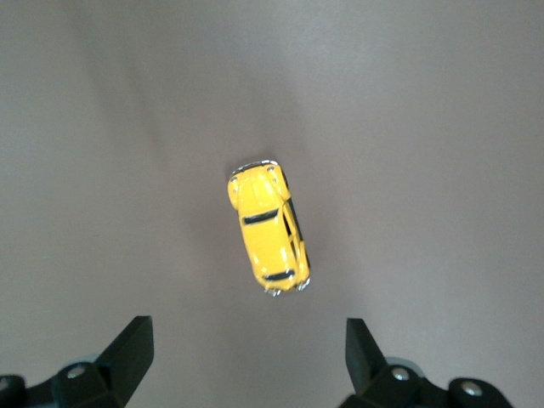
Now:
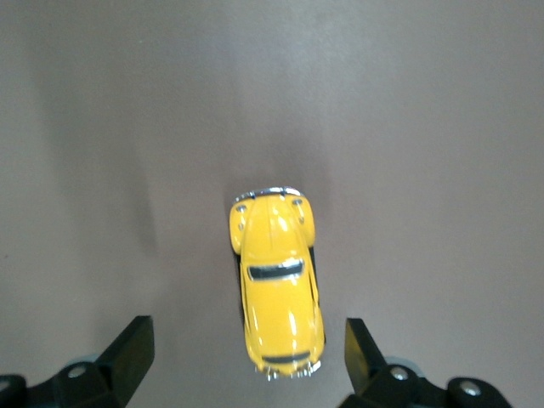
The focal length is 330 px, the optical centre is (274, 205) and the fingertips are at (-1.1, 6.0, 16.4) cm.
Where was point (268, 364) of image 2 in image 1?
[269, 282]
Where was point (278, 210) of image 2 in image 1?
[258, 176]
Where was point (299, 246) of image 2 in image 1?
[274, 198]
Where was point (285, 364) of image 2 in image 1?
[279, 280]
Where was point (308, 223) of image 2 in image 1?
[280, 182]
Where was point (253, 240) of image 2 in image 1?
[243, 199]
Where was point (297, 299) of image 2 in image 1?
[277, 234]
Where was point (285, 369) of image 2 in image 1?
[283, 286]
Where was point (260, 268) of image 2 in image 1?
[250, 217]
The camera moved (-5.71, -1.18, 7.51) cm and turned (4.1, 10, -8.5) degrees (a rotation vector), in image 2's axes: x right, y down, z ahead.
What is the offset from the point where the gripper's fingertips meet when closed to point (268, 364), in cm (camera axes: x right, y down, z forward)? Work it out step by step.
Same point in image 1: (269, 282)
Lens distortion: small
Without the rotation = (269, 282) rotated by (-4.1, -10, 8.5) degrees = (196, 303)
Shift in x = 196 - 268 = -72 px
Pixels from centre = 196 - 274 = -78 px
Depth = (focal length · move right - pixels from centre · move ahead) / shift = (330 · (-5.71) - (-78) · 7.51) / (-72) = (-1884.3 - (-585.78)) / (-72) = -1298.52 / (-72) = 18.0 cm
Right of the camera = (x - centre x) · depth / focal length = (268 - 274) · 18.0 / 330 = -0.3 cm
Down from the camera = (y - centre y) · depth / focal length = (364 - 205) · 18.0 / 330 = 8.7 cm
Offset = (right, down, depth) - fingertips = (-0.3, 8.7, 18.0) - (-1.1, 6.0, 16.4) = (0.8, 2.7, 1.6) cm
Would closing now pinch that exact spot? no
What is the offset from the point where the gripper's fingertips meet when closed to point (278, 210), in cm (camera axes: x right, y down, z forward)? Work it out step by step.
Same point in image 1: (258, 176)
Lens distortion: small
Without the rotation = (258, 176) rotated by (-4.1, -10, 8.5) degrees = (202, 193)
Shift in x = 202 - 278 = -76 px
Pixels from centre = 202 - 274 = -72 px
Depth = (focal length · move right - pixels from centre · move ahead) / shift = (330 · (-5.71) - (-72) · 7.51) / (-76) = (-1884.3 - (-540.72)) / (-76) = -1343.58 / (-76) = 17.7 cm
Right of the camera = (x - centre x) · depth / focal length = (278 - 274) · 17.7 / 330 = 0.2 cm
Down from the camera = (y - centre y) · depth / focal length = (210 - 205) · 17.7 / 330 = 0.3 cm
Offset = (right, down, depth) - fingertips = (0.2, 0.3, 17.7) - (-1.1, 6.0, 16.4) = (1.3, -5.7, 1.3) cm
Would closing now pinch that exact spot? no
